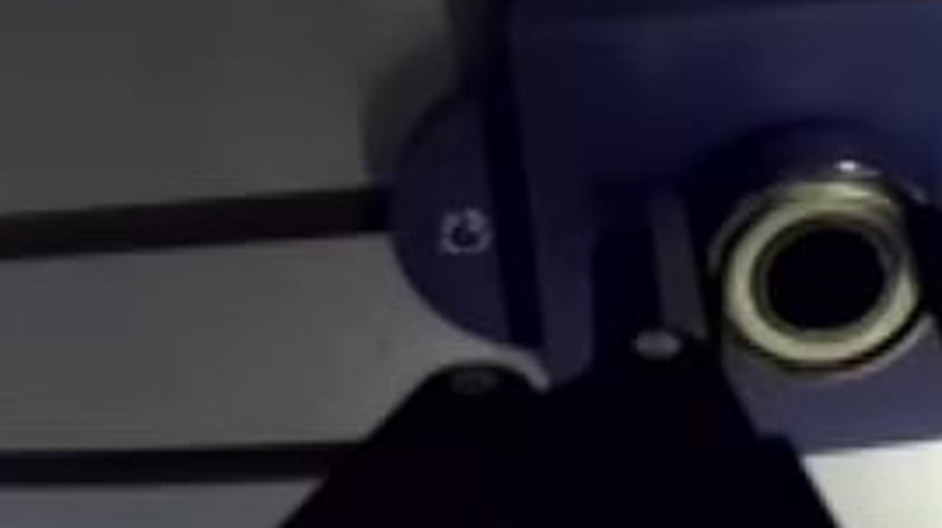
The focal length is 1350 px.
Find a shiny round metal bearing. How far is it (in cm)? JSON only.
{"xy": [821, 298], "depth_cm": 18.0}
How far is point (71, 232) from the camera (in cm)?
21.9
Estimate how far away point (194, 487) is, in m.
0.236
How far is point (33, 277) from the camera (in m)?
0.217
